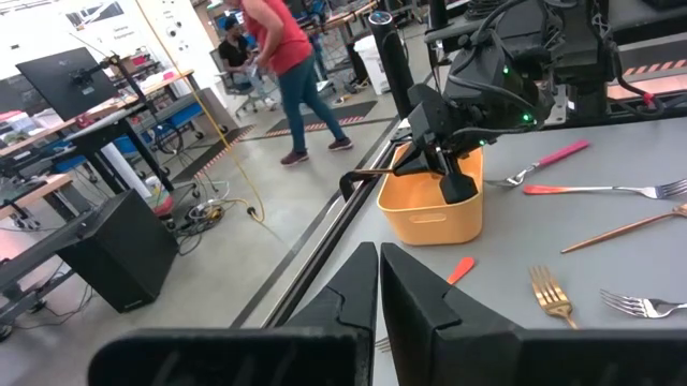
Question: In the image, should the gold fork seen at 556,306 move up or down to reach the bin seen at 430,223?
Answer: Up.

Question: If the gripper stays perfectly still, does the gold fork seen at 556,306 have to move to the right to line up with it? True or false?
Answer: False.

Question: Looking at this wrist camera image, in which direction, left or right, would the bin seen at 430,223 have to be shifted to sit in line with the gripper?
Answer: Left.

